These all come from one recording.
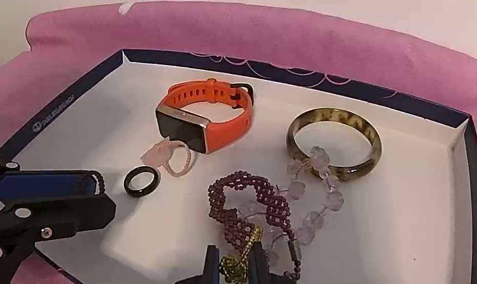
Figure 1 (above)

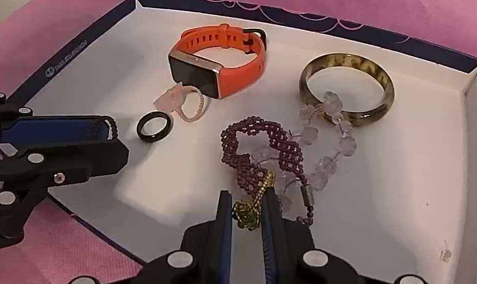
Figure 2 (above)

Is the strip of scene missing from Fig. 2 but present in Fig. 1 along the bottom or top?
top
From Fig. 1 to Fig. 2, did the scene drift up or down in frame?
up
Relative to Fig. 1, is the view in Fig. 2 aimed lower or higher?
lower
